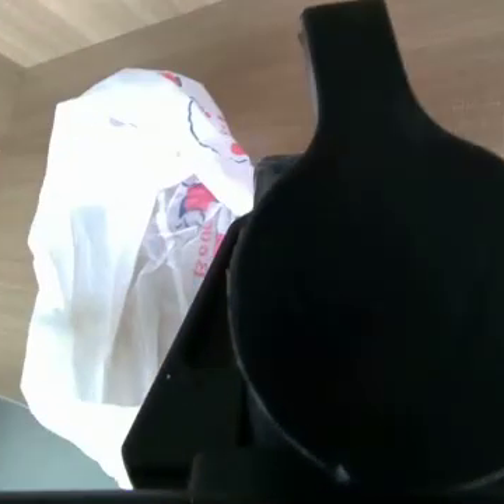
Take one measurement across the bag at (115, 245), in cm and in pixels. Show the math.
Actual size: about 28.5 cm
Edge pixels: (39, 420), (188, 79)
Size in the image = sqrt((188 - 39)^2 + (420 - 79)^2) = 372 px
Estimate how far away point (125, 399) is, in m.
0.416
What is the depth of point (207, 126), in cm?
31.3
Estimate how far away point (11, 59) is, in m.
0.704
